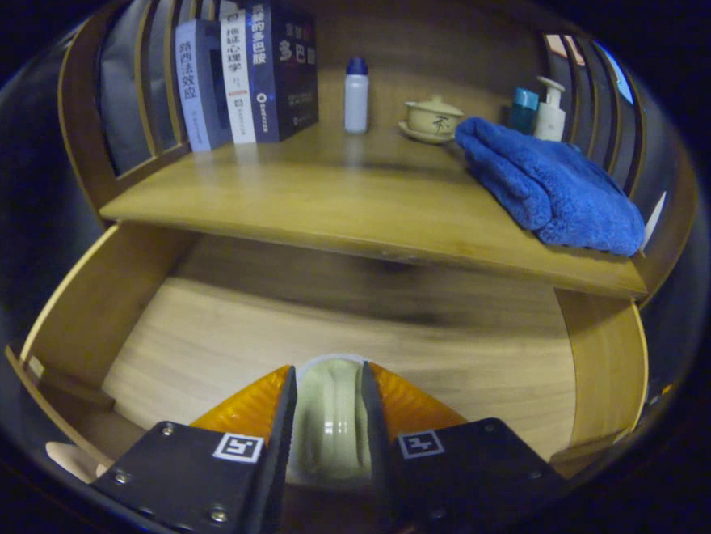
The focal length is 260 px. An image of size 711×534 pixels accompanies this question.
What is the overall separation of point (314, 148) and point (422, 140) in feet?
0.475

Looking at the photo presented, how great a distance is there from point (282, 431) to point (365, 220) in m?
0.132

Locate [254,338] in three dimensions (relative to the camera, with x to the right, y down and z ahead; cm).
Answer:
(-9.0, 7.4, 21.7)

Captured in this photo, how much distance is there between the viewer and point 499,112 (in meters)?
0.326

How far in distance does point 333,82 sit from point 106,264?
43.7cm

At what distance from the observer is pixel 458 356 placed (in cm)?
21.2

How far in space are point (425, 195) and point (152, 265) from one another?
0.931 feet

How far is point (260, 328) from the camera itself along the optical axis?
0.226m

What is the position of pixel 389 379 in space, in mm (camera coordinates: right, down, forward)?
(18, 66, 124)

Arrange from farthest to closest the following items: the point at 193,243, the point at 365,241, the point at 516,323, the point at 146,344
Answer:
the point at 193,243 > the point at 516,323 > the point at 146,344 > the point at 365,241

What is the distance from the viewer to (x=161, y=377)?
6.81 inches

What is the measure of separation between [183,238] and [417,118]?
344 millimetres

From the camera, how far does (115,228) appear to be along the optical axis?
16.6 centimetres

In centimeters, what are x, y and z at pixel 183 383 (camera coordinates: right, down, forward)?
(-14.7, 11.7, 17.4)

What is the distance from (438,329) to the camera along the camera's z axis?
23.3 cm

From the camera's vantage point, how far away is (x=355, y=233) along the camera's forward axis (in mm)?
145

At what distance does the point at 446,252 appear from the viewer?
0.137 metres

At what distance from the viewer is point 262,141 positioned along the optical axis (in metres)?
0.281

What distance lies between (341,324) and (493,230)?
0.156 metres

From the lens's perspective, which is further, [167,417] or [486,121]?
[486,121]

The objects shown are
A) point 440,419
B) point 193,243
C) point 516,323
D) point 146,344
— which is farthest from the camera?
point 193,243

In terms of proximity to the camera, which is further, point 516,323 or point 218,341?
point 516,323
